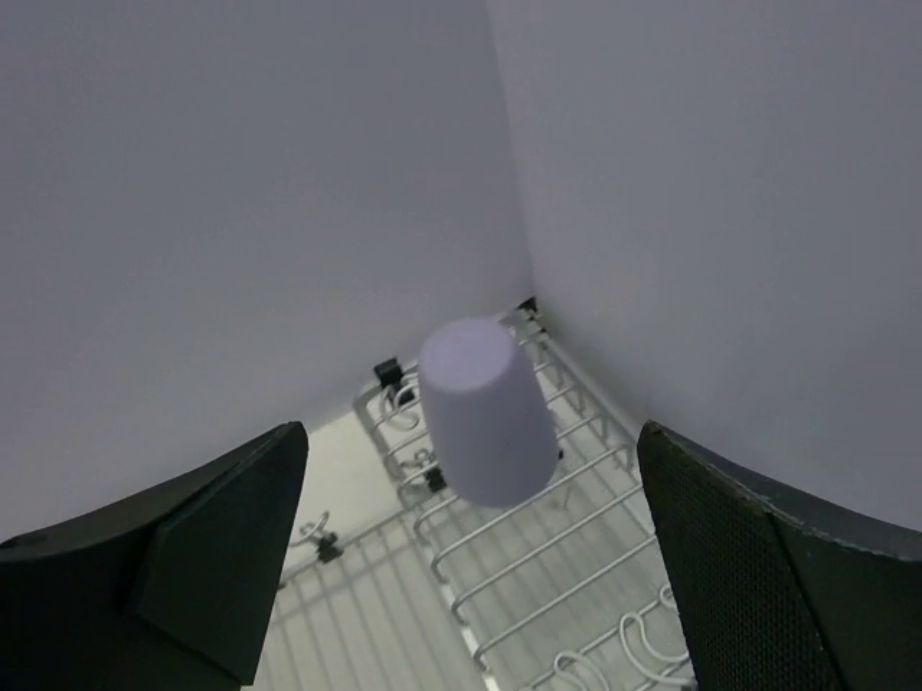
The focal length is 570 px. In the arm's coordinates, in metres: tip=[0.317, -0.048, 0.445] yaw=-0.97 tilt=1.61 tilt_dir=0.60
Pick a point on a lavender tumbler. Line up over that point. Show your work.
Lavender tumbler: at (487, 412)
Spot straight below the gripper: below the picture
Gap right in the picture ≈ -0.015 m
Gap up in the picture ≈ 0.084 m
Picture right, in the arm's axes = (cos(yaw), sin(yaw)) = (cos(-0.97), sin(-0.97)) = (0.565, -0.825)
Picture up, in the arm's axes = (-sin(yaw), cos(yaw)) = (0.825, 0.565)
Move = gap right * picture right + gap up * picture up = -0.015 * (0.565, -0.825) + 0.084 * (0.825, 0.565) = (0.061, 0.060) m
Goal = tip + move = (0.317, -0.048) + (0.061, 0.060) = (0.378, 0.012) m
Distance to move = sqrt(0.061^2 + 0.060^2) = 0.086 m
Already lined up (within 0.02 m)? 0.086 >= 0.02, so no
